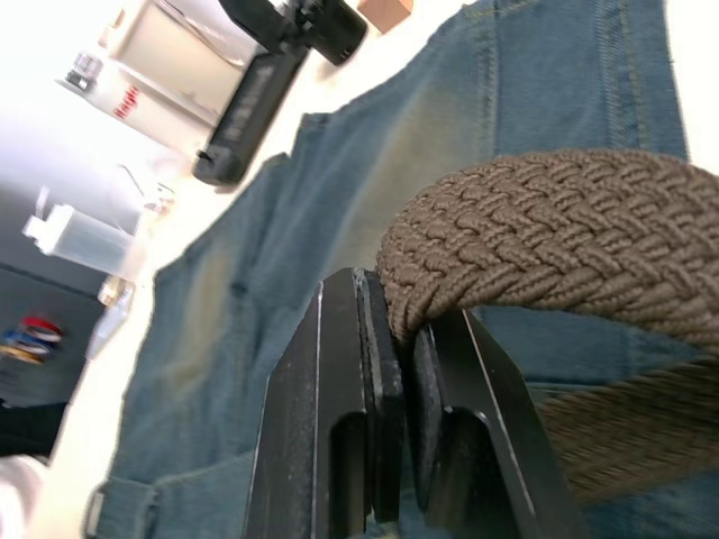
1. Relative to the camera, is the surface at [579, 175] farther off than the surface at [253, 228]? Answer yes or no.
No.
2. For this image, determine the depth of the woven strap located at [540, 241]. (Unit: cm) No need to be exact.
Around 6 centimetres.
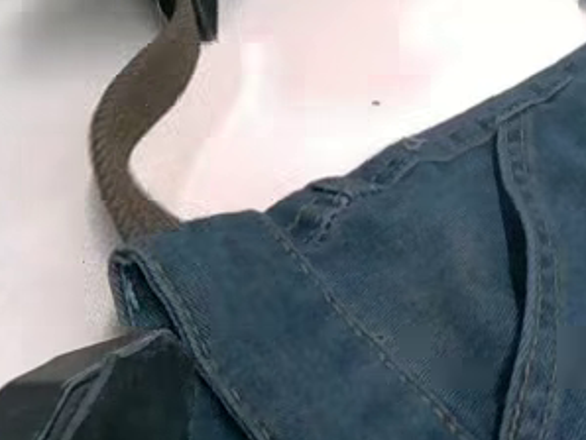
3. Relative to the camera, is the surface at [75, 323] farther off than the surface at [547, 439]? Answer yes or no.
Yes.
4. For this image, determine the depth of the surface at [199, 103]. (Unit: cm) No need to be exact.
Around 27 centimetres.
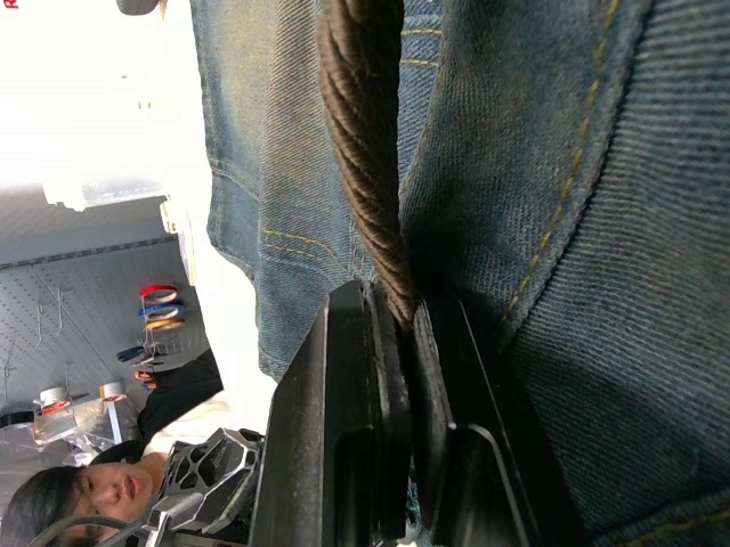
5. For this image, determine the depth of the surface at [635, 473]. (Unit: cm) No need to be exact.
Around 7 centimetres.
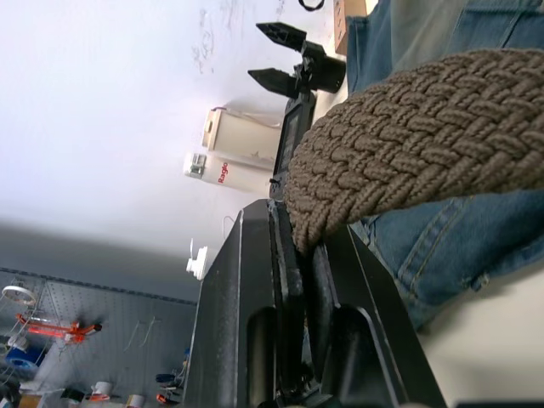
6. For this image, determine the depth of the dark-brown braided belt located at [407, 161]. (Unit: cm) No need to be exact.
Around 6 centimetres.
